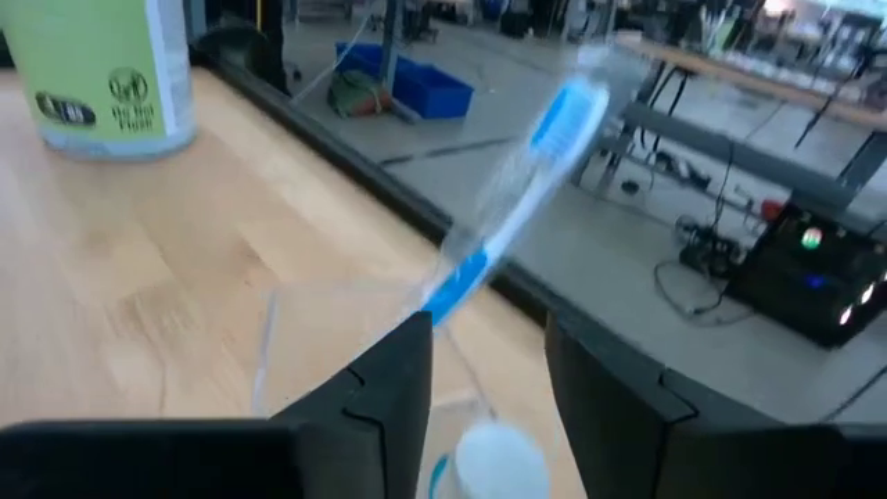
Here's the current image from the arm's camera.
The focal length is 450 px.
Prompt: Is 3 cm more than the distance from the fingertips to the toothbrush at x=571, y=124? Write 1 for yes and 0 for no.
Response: 0

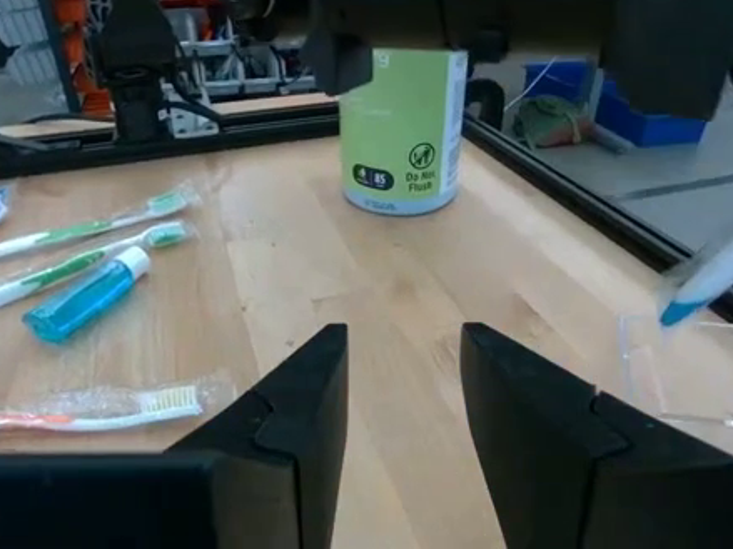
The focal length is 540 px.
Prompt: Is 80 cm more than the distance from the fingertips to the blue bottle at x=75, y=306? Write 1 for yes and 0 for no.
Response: 1

